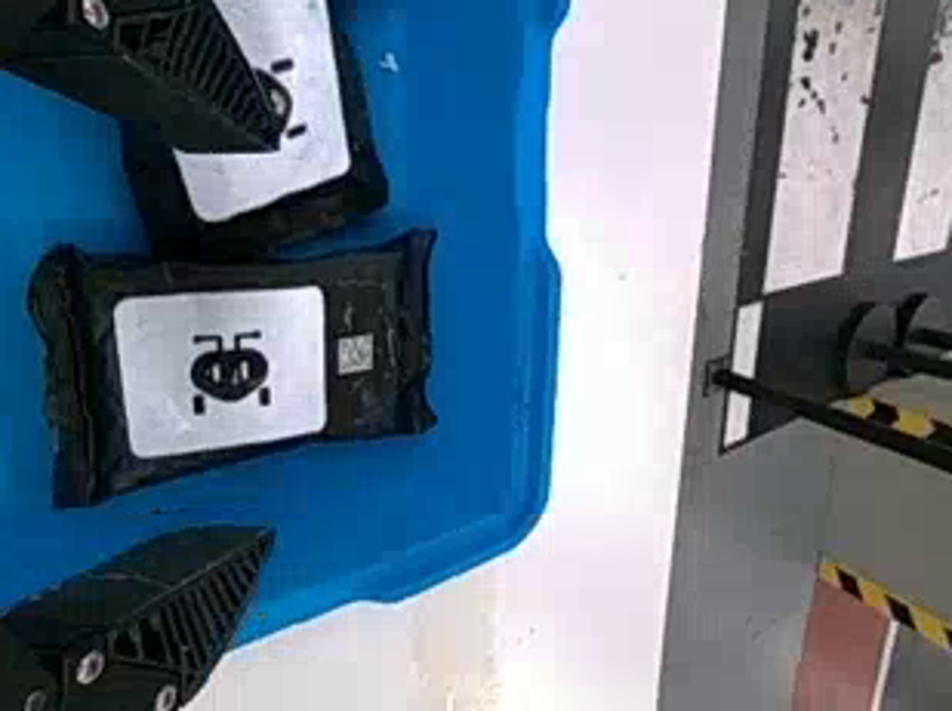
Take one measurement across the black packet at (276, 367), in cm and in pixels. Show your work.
Physical span ≈ 13.2 cm
Edge pixels: (47, 378), (429, 361)
Apparent span = √((429 - 47)² + (378 - 361)²) = 382 px
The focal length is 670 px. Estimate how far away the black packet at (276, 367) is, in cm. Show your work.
Depth = focal length · physical span / apparent span = 670 · 13.2 / 382 = 23.2 cm
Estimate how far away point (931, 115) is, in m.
2.114
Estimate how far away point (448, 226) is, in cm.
26.5
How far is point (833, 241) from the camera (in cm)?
195.8
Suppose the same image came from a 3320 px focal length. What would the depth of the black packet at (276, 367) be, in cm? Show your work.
Depth = focal length · physical span / apparent span = 3320 · 13.2 / 382 = 114.7 cm
